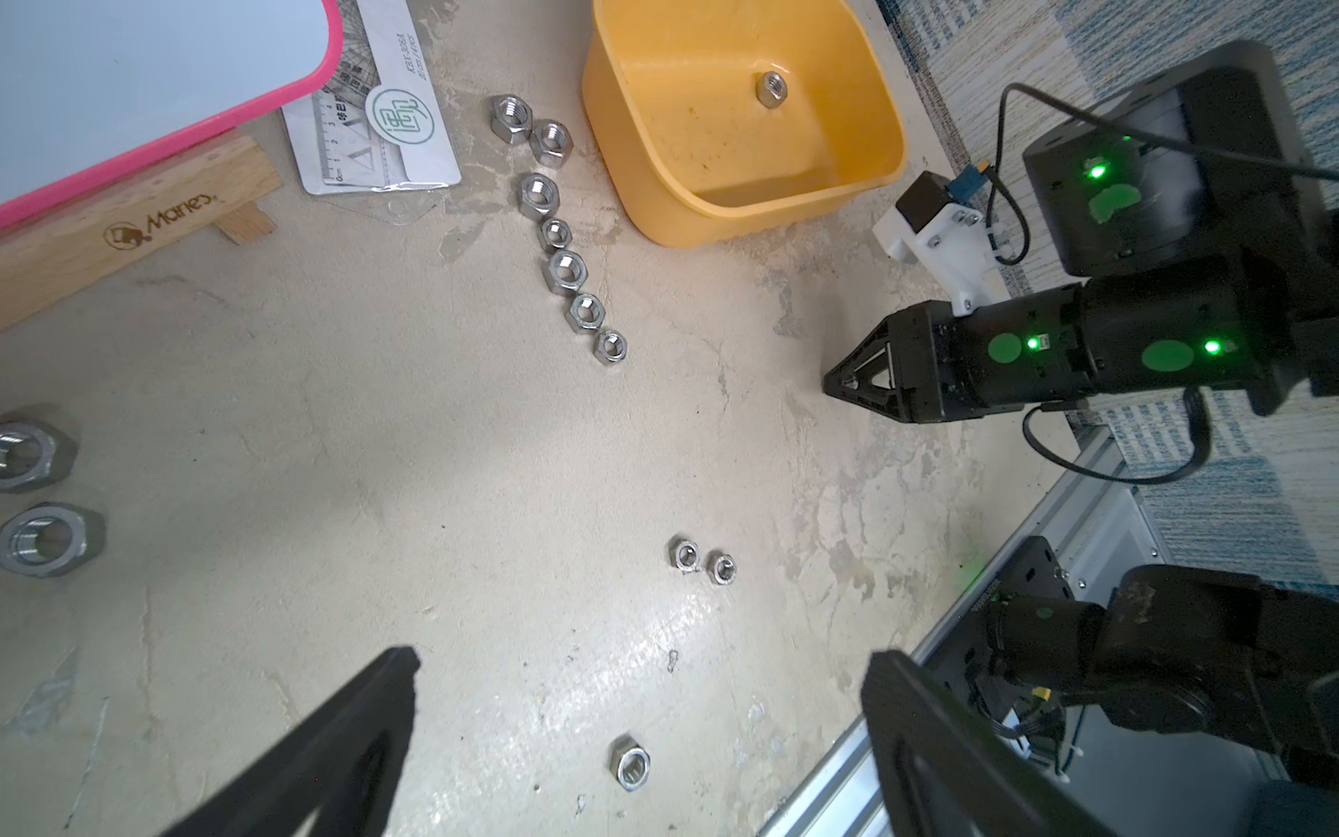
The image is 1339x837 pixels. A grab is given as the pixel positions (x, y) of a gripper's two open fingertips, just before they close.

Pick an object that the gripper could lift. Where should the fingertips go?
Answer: [[492, 171], [522, 69]]

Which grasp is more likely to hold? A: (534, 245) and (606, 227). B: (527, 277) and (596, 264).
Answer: B

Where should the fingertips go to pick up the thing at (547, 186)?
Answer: [[532, 288], [596, 265]]

